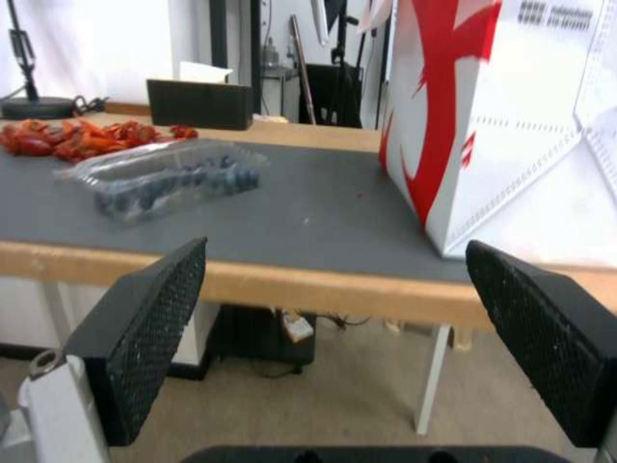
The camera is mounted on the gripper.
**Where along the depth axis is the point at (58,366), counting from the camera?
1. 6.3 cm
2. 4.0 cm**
1.

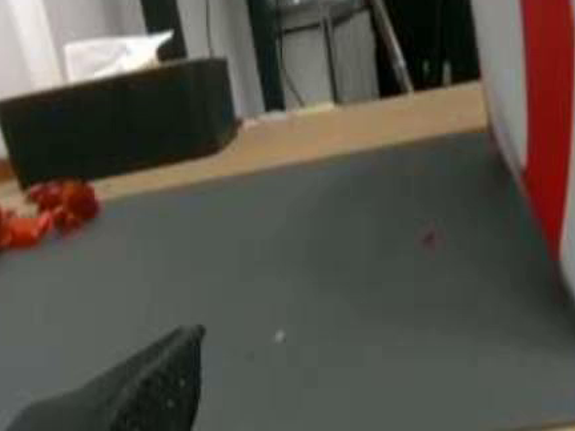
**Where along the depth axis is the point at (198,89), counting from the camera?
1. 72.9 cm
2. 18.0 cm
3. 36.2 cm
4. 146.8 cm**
1.

